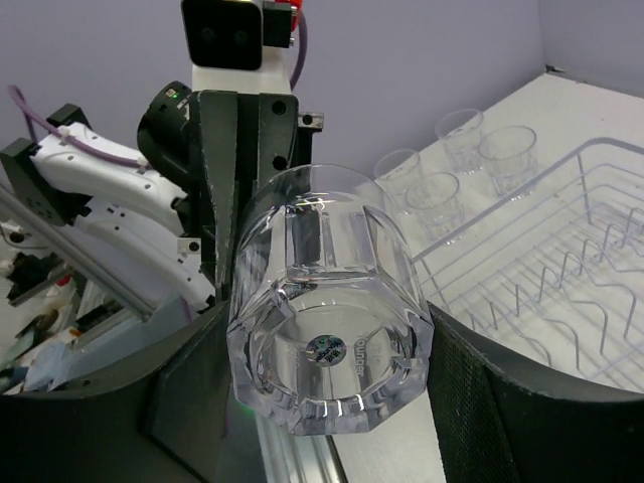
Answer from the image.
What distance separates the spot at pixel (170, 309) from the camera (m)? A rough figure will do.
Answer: 0.84 meters or so.
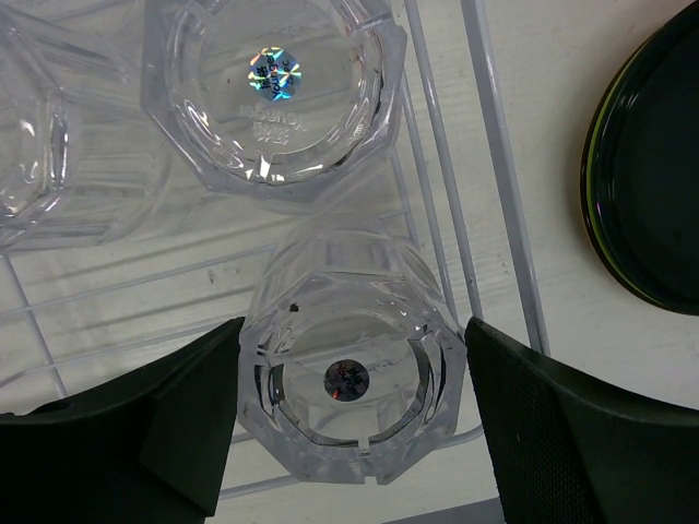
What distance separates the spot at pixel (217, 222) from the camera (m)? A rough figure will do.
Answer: 0.22 meters or so.
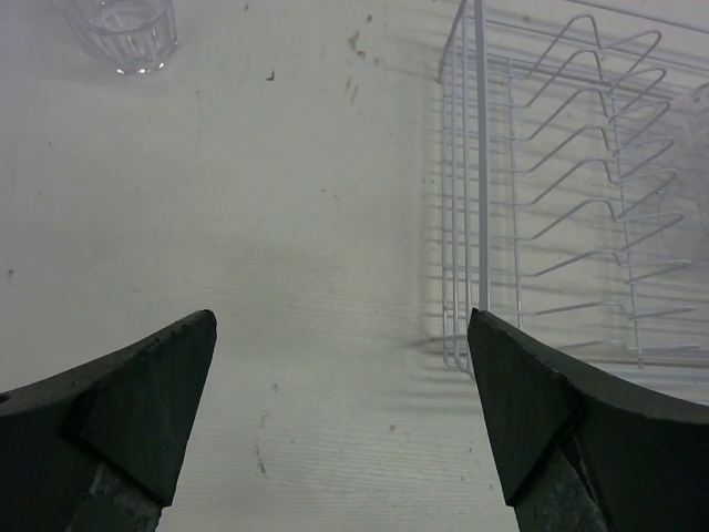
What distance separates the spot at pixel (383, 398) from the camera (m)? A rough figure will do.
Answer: 0.32 meters or so.
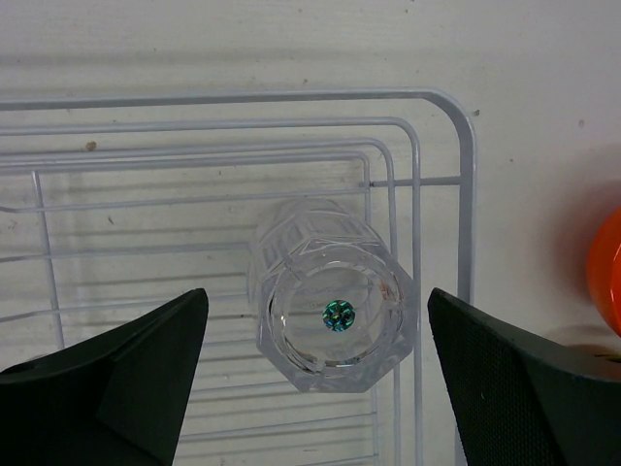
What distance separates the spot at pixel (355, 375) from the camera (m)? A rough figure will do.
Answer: 0.16 meters or so.
